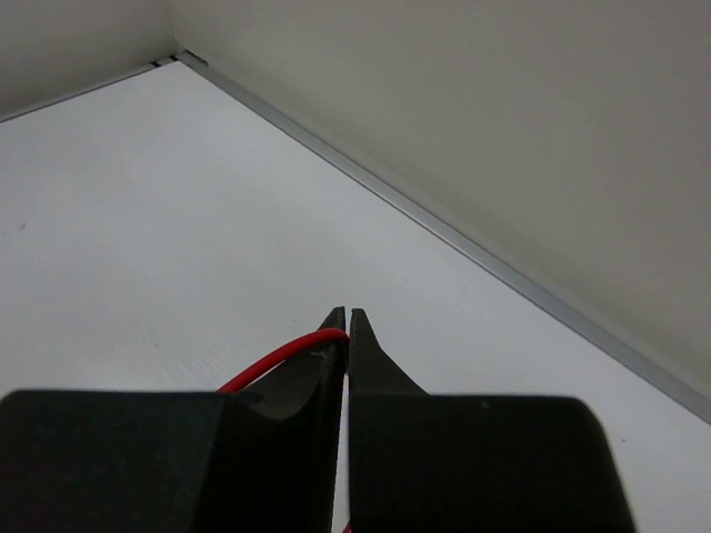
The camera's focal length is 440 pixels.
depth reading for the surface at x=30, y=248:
38.4 cm.
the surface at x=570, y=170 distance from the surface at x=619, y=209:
5.1 cm.
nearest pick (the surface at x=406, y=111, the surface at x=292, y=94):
The surface at x=406, y=111.
